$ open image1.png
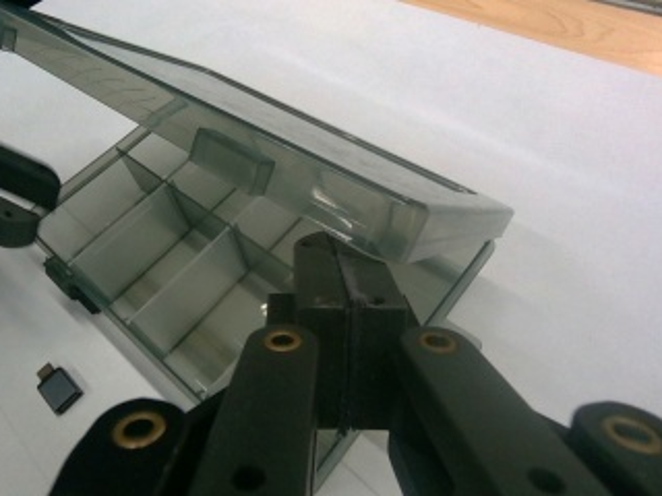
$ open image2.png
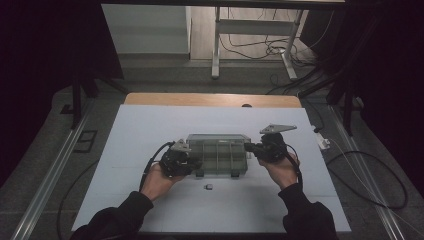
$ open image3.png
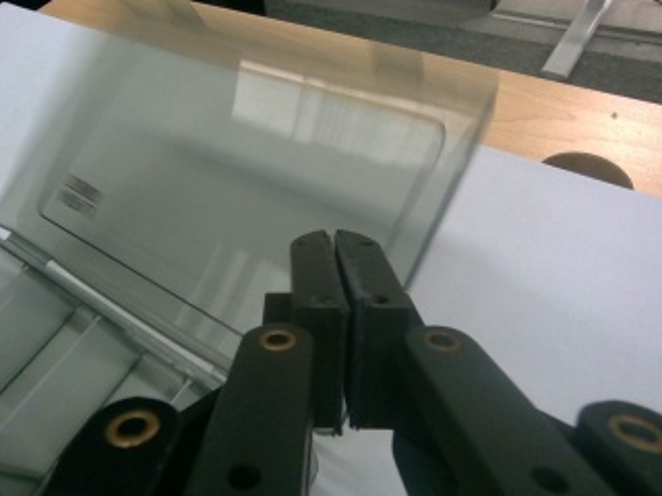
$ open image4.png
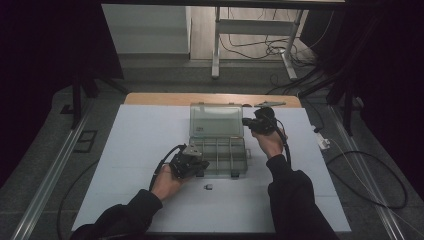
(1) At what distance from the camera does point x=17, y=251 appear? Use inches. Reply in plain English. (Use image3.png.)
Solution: Approximately 7.5in.
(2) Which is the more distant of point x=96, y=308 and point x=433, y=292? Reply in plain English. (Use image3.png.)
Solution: Probably point x=433, y=292.
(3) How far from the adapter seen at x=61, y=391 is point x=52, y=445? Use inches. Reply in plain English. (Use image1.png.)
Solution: Roughly 0.9in in a straight line.
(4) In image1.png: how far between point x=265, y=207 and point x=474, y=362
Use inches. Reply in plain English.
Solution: Straight line: 6.5in.
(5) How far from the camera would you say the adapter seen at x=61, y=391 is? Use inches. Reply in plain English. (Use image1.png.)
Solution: I'd say 8.0in.
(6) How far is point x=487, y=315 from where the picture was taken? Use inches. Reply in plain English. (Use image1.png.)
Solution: 8.6in or so.
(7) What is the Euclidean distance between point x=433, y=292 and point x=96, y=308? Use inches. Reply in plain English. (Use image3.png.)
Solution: It comes to 5.8in.
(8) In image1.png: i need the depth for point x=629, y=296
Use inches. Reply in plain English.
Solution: Roughly 8.7in.
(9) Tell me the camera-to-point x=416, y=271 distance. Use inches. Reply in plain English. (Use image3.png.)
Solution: The depth is 8.6in.
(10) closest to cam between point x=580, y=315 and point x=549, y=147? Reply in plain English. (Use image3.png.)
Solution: That would be point x=580, y=315.
